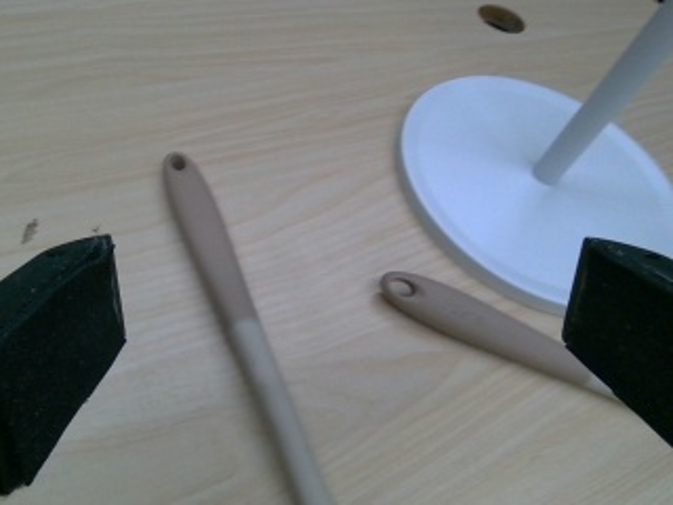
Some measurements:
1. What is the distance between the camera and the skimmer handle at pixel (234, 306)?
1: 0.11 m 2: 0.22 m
2
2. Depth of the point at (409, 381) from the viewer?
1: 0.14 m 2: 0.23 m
2
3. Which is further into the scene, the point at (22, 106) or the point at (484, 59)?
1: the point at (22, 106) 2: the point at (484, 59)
2
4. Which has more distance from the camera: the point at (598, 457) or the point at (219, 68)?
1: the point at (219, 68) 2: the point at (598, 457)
1
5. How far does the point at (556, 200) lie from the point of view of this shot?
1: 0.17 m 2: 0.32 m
2
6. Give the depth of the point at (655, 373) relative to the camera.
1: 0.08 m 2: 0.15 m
1
